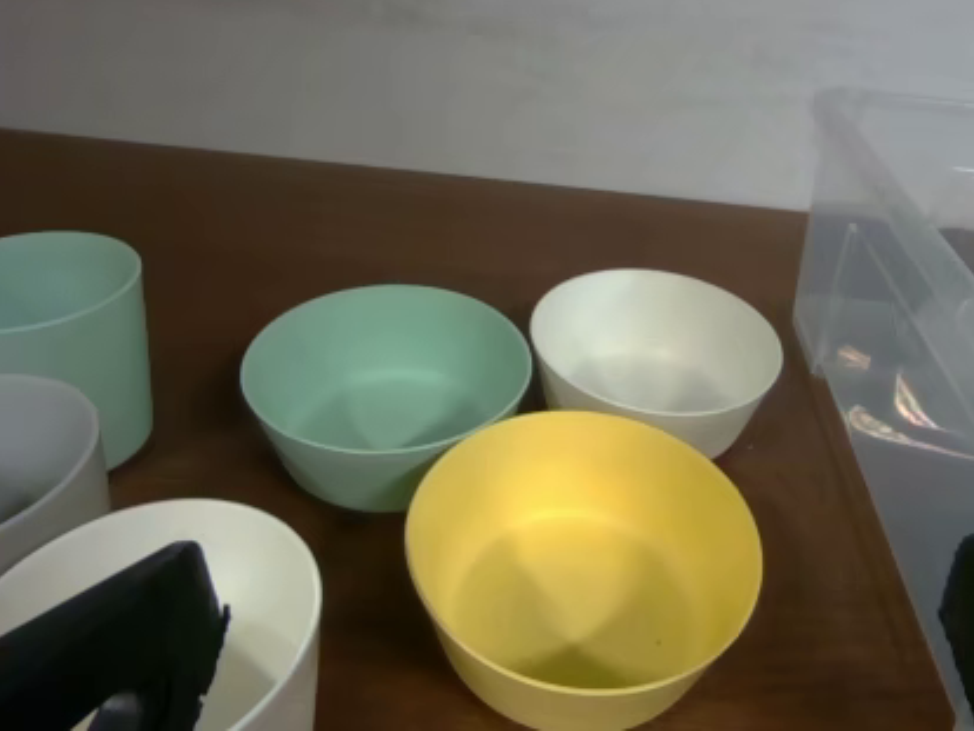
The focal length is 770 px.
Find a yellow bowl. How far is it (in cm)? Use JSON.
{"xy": [579, 527], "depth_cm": 30.7}
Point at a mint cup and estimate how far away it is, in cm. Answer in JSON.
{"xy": [19, 306], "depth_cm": 31.2}
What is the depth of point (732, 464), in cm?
35.8
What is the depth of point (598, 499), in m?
0.310
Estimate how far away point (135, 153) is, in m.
0.597
